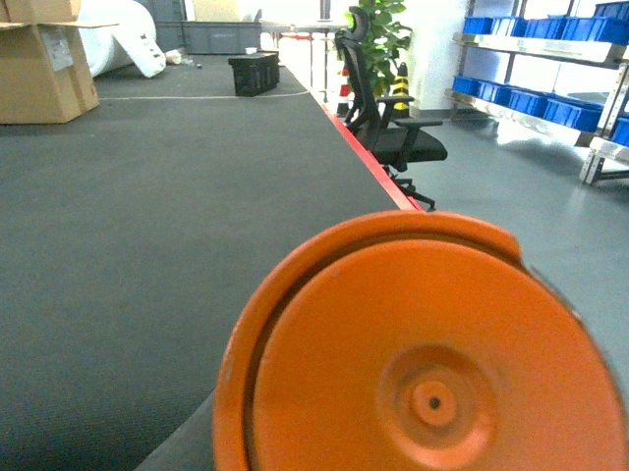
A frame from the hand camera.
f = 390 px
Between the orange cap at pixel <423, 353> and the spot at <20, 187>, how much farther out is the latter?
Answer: approximately 64.6 cm
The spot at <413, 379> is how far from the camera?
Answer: approximately 7.5 cm
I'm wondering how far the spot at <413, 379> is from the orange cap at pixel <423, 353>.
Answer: approximately 0.5 cm
